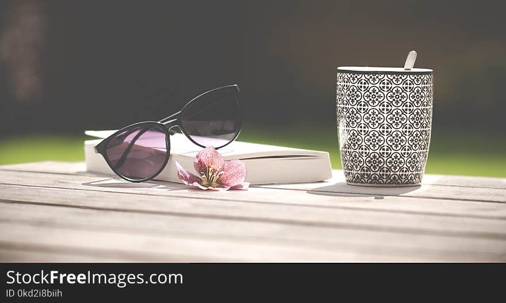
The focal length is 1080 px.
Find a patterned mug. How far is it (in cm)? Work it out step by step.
Position in the image: (384, 124)
Endpoints: (383, 68), (384, 185)
Size in the image = √((384 − 383)² + (185 − 68)²) = 117 px
True size ≈ 9.6 cm
Distance = focal length × true size ÷ size in the image = 1080 × 9.6 ÷ 117 = 88.6 cm
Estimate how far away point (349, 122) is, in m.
0.885
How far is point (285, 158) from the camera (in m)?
0.888
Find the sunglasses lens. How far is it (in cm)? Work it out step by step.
Position in the image: (138, 152)
Endpoints: (110, 163), (167, 140)
Size in the image = √((167 − 110)² + (163 − 140)²) = 61 px
True size ≈ 5.1 cm
Distance = focal length × true size ÷ size in the image = 1080 × 5.1 ÷ 61 = 90.3 cm
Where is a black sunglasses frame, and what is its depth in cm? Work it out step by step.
Position in the image: (168, 131)
Endpoints: (104, 158), (238, 102)
Size in the image = √((238 − 104)² + (158 − 102)²) = 145 px
True size ≈ 12.6 cm
Distance = focal length × true size ÷ size in the image = 1080 × 12.6 ÷ 145 = 93.8 cm
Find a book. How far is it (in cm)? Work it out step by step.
Position in the image: (243, 151)
Endpoints: (84, 151), (331, 168)
Size in the image = √((331 − 84)² + (168 − 151)²) = 248 px
True size ≈ 20.5 cm
Distance = focal length × true size ÷ size in the image = 1080 × 20.5 ÷ 248 = 89.3 cm
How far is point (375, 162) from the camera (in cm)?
88.0
